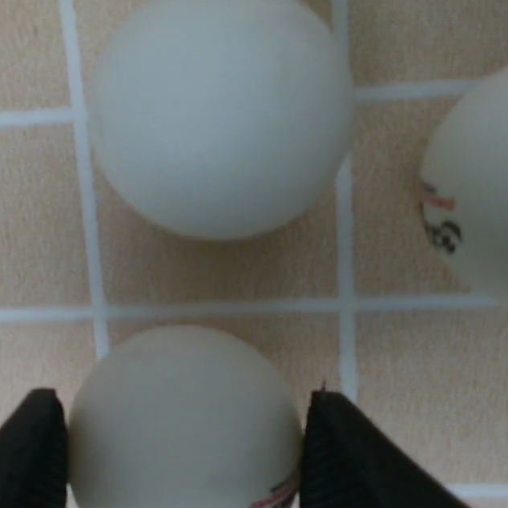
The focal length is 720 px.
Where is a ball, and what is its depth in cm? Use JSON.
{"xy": [222, 91], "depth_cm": 9.8}
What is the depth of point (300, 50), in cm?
9.7
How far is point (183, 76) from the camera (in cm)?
9.9
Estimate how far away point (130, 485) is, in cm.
10.2
